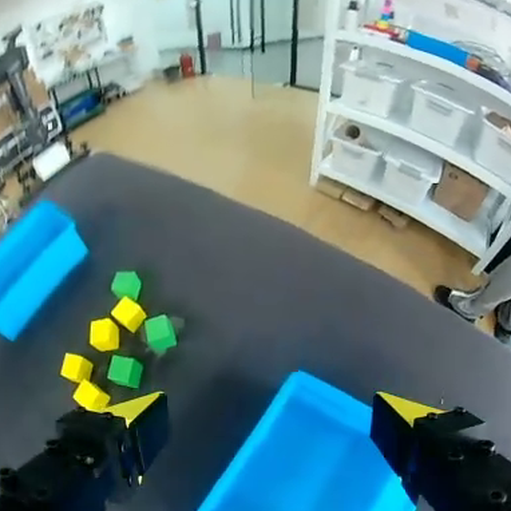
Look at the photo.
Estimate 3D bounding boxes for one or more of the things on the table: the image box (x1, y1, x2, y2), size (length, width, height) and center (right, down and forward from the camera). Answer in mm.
1. green cube: [108, 354, 143, 389]; [36, 32, 30]; [-157, 135, 293] mm
2. green cube: [144, 314, 177, 353]; [37, 32, 32]; [-115, 94, 322] mm

